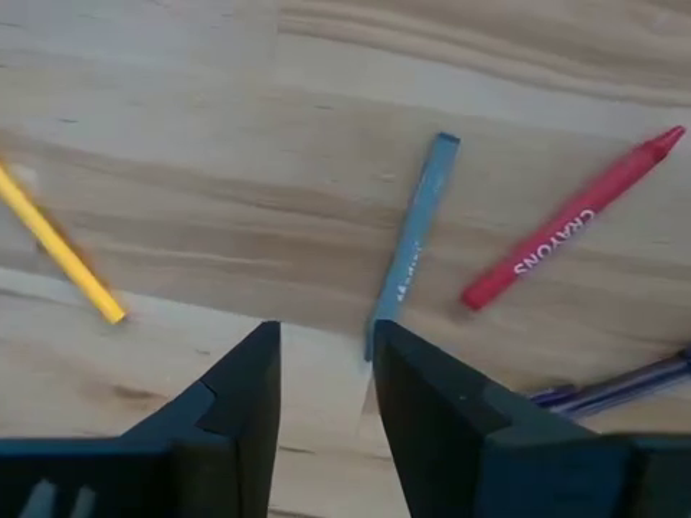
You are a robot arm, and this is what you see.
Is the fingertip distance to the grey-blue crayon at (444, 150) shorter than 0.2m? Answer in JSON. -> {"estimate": true}
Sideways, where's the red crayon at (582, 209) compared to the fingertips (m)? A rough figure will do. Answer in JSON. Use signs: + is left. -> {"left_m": -0.09}
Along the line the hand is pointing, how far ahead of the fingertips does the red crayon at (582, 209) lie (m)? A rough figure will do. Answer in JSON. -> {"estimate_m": 0.06}
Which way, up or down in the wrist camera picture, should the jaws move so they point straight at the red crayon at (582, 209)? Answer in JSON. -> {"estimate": "up"}
